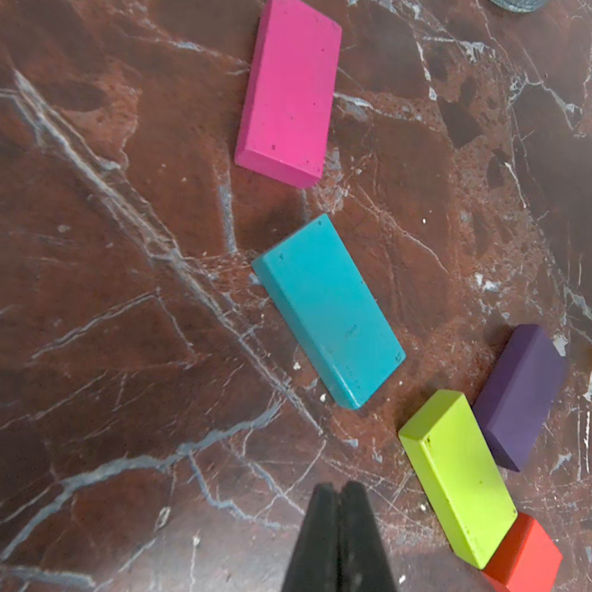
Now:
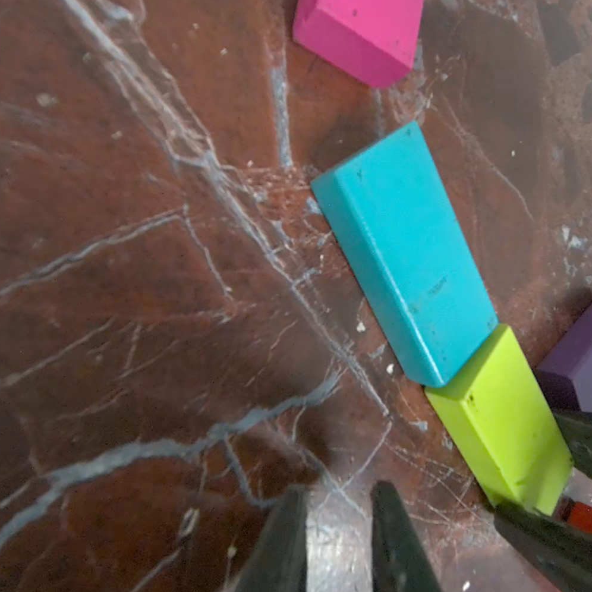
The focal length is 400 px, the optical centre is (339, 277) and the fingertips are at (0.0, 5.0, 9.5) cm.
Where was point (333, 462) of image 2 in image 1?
[276, 472]
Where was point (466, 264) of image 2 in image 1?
[375, 315]
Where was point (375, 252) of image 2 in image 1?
[297, 313]
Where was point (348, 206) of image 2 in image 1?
[275, 280]
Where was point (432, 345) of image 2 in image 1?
[347, 377]
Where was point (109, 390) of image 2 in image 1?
[105, 420]
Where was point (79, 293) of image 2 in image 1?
[84, 354]
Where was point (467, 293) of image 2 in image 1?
[376, 337]
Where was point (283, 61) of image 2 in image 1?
[228, 179]
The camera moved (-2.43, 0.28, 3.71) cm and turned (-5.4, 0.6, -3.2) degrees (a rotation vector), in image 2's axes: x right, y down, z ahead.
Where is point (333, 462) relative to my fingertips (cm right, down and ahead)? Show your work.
Same point in image 1: (276, 472)
Lens distortion: small
Corrected for the turn = (276, 472) rotated by (5.4, -0.6, 3.2) degrees = (265, 424)
Shift in x = 265 - 333 = -68 px
Pixels from centre = 265 - 339 = -74 px
Depth = (focal length * move right - pixels from centre * move ahead) / shift = (400 * (-2.43) - (-74) * 3.71) / (-68) = (-972 - (-274.54)) / (-68) = -697.46 / (-68) = 10.3 cm
Right of the camera: about -0.2 cm
Down from the camera: about 4.4 cm
From the fingertips = (right, down, depth) - fingertips = (-0.2, 4.4, 10.3) - (0.0, 5.0, 9.5) = (-0.2, -0.6, 0.8) cm
Between the fingers? maybe
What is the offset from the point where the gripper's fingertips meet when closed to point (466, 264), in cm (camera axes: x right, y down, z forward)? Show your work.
Same point in image 1: (375, 315)
Lens distortion: small
Corrected for the turn = (375, 315) rotated by (5.4, -0.6, 3.2) degrees = (370, 279)
Shift in x = 370 - 466 = -96 px
Pixels from centre = 370 - 339 = 31 px
Depth = (focal length * move right - pixels from centre * move ahead) / shift = (400 * (-2.43) - 31 * 3.71) / (-96) = (-972 - 115.01) / (-96) = -1087.01 / (-96) = 11.3 cm
Right of the camera = (x - centre x) * depth / focal length = (466 - 339) * 11.3 / 400 = 3.6 cm
Down from the camera = (y - centre y) * depth / focal length = (264 - 277) * 11.3 / 400 = -0.4 cm
From the fingertips = (right, down, depth) - fingertips = (3.6, -0.4, 11.3) - (0.0, 5.0, 9.5) = (3.6, -5.4, 1.8) cm
Between the fingers? no
